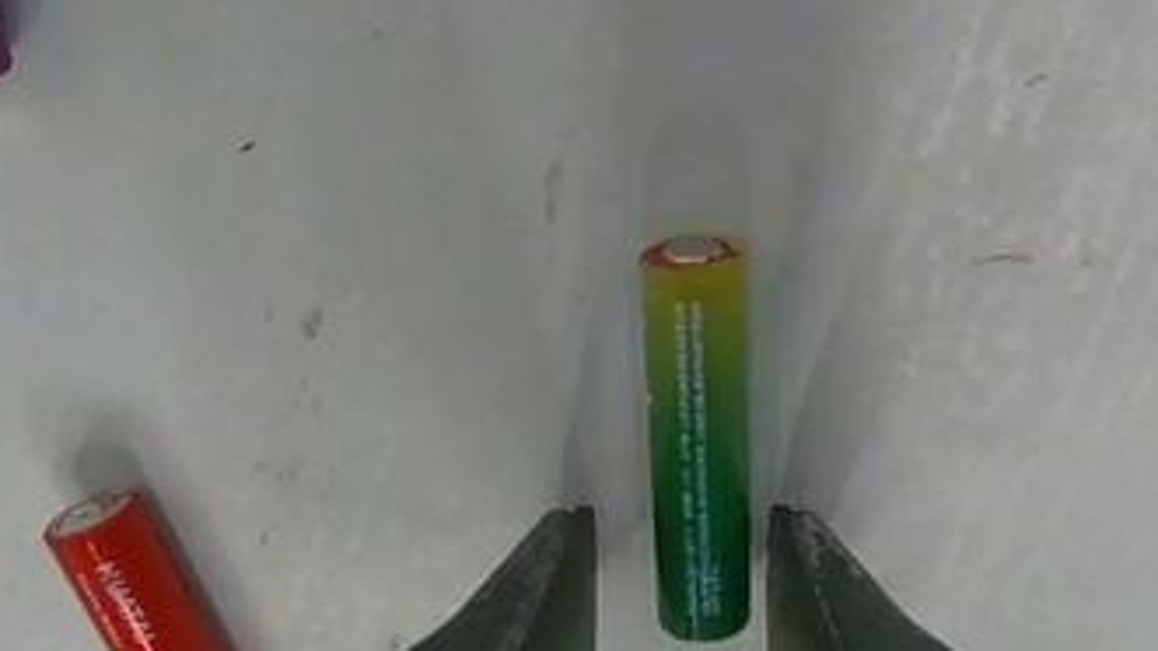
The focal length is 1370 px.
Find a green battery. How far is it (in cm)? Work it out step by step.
Location: (694, 274)
Edges: (648, 439), (746, 435)
Size in pixels = sqrt((746 - 648)^2 + (439 - 435)^2) = 98 px
True size ≈ 1.0 cm
Distance = focal length * true size / size in pixels = 1370 * 1.0 / 98 = 14.0 cm
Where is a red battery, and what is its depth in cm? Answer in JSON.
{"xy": [110, 551], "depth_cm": 14.5}
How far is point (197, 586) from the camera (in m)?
0.16
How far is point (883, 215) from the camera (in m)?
0.14
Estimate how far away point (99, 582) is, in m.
0.15
